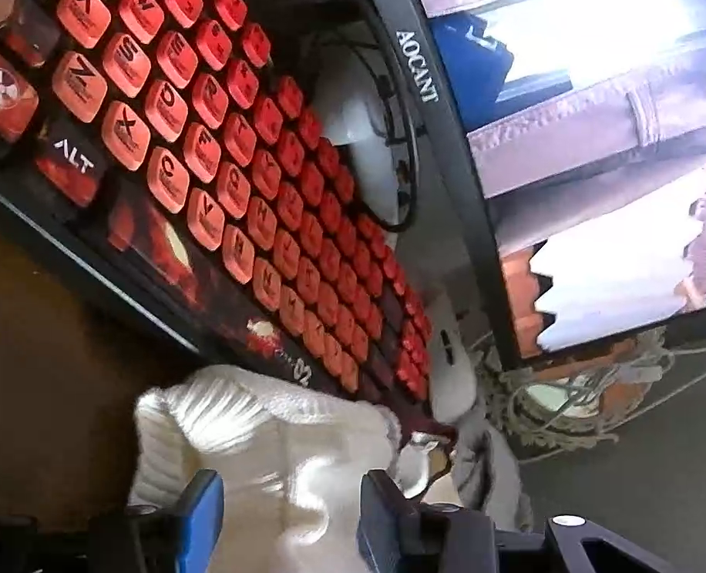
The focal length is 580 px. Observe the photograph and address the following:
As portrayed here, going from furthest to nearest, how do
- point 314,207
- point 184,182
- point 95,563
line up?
point 314,207 → point 184,182 → point 95,563

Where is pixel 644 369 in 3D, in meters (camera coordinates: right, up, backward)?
(0.287, -0.073, -0.508)

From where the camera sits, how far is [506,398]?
536 mm

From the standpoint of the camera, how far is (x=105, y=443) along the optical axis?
13.4 cm

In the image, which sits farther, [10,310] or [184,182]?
[184,182]

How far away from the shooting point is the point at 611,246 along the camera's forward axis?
1.188 ft

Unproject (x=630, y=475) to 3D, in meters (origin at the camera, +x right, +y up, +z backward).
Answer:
(0.280, -0.178, -0.504)

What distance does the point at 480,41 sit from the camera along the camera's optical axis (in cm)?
23.5

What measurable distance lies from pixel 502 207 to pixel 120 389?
243 mm

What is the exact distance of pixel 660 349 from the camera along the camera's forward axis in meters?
0.51

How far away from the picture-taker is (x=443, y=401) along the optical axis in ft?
1.41

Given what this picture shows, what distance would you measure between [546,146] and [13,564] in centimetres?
29.4

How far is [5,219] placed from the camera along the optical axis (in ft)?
0.35

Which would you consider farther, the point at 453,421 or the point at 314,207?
the point at 453,421

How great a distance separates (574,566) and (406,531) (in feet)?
0.11

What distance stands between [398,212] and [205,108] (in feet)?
0.83

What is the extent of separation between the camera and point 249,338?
176 mm

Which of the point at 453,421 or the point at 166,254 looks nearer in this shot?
the point at 166,254

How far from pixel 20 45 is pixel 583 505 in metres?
0.57

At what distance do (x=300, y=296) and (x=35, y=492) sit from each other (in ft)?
0.42

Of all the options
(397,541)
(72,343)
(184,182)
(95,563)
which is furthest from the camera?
(184,182)

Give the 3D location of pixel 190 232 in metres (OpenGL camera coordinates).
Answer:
(-0.045, 0.016, -0.157)

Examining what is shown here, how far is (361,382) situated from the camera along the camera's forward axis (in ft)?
0.86
